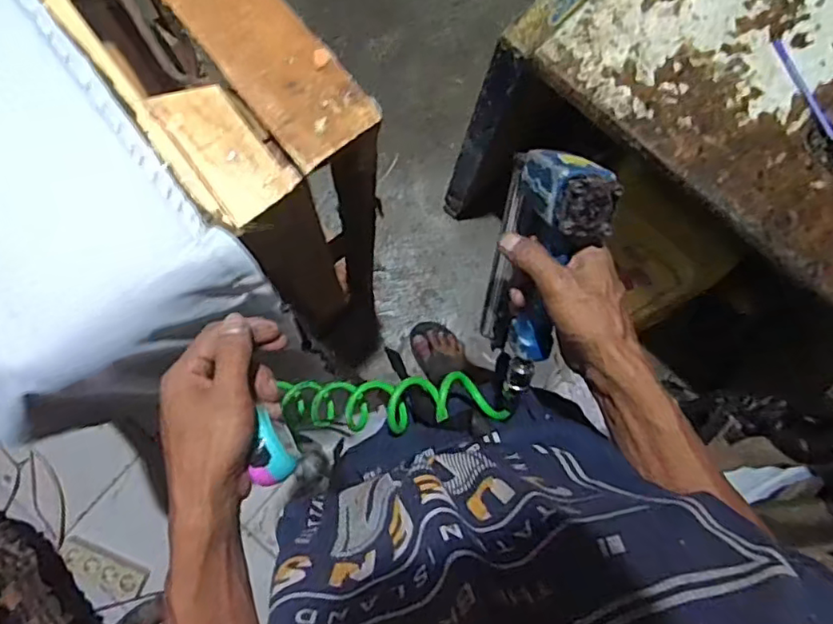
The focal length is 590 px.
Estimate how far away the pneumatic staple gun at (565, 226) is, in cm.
51.4
